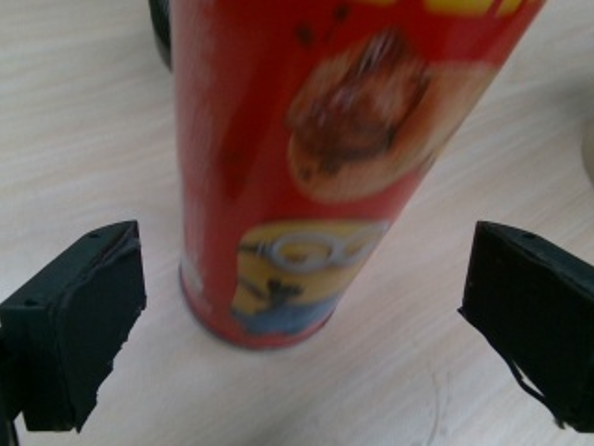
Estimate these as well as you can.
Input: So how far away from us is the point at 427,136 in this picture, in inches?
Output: Depth: 3.0 in.
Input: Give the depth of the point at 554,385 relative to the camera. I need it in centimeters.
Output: About 7.2 cm from the camera.
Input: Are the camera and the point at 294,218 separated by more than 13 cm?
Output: No.
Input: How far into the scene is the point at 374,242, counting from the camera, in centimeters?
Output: 11.0 cm or so.
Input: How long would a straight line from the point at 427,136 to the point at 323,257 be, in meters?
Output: Around 0.042 m, point to point.
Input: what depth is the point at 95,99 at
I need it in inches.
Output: Somewhere near 8.6 in.
